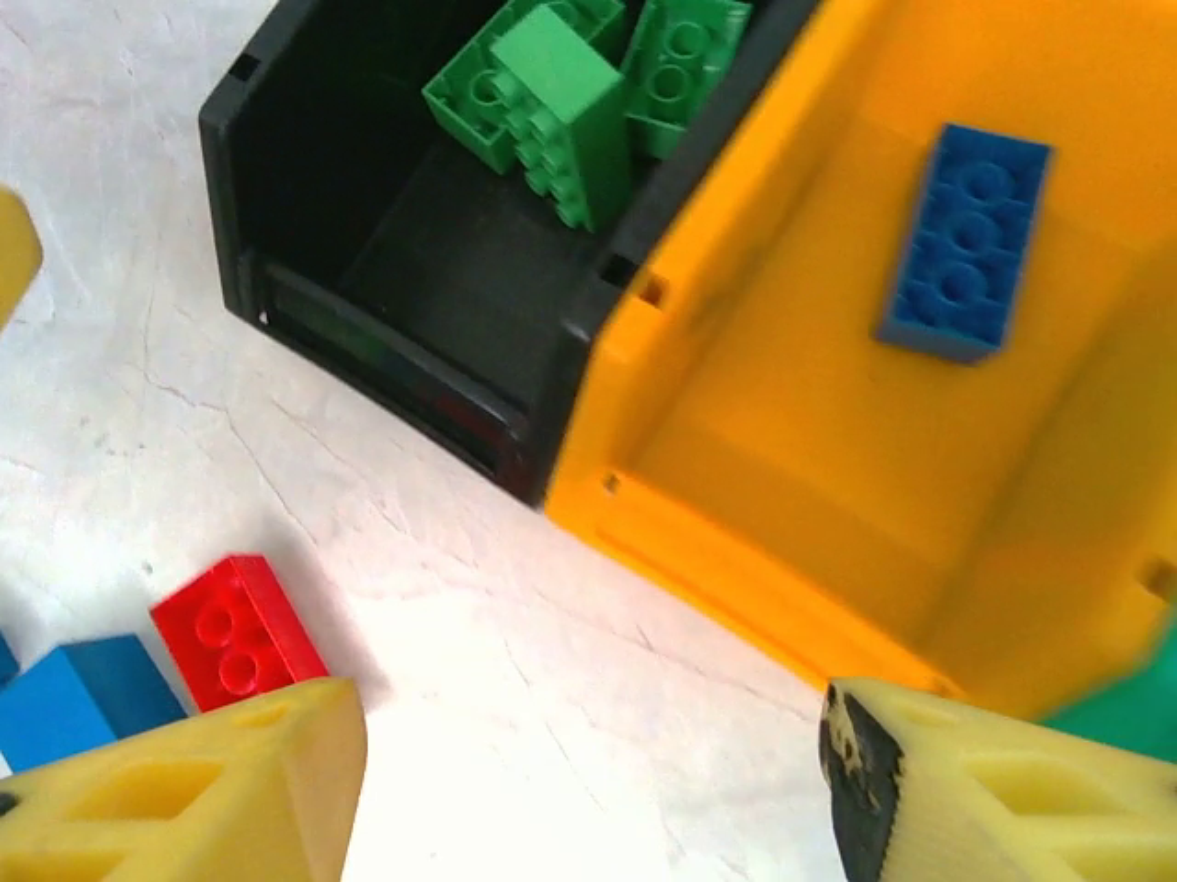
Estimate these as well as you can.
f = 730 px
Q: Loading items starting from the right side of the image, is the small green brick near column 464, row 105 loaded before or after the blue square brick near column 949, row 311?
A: After
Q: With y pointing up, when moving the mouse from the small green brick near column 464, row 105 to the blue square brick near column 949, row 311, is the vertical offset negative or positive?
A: Negative
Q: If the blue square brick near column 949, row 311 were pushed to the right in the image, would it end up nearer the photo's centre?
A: No
